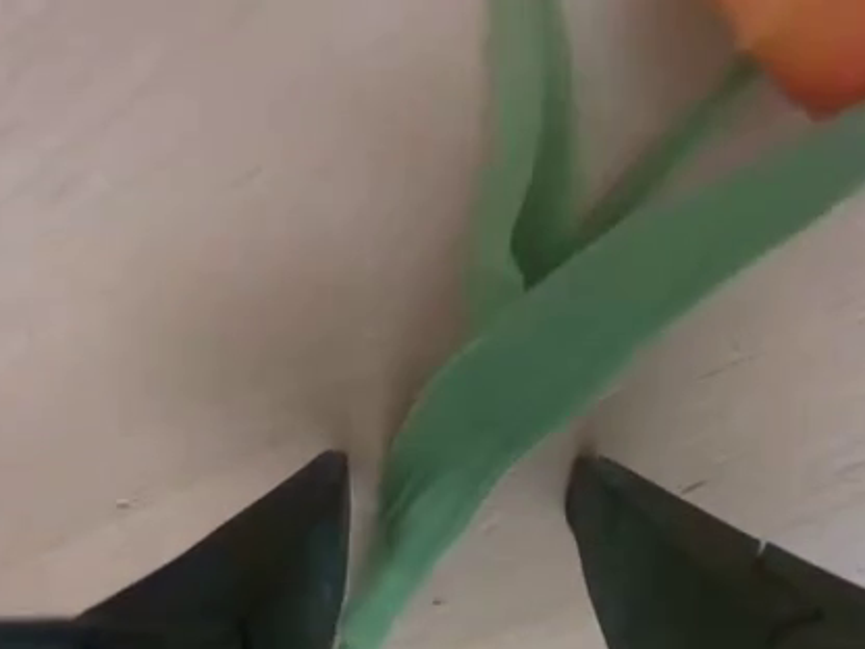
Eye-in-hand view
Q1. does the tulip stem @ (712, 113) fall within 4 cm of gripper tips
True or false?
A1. false

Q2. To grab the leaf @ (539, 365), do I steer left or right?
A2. right

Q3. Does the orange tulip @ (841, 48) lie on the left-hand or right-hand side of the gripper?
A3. right

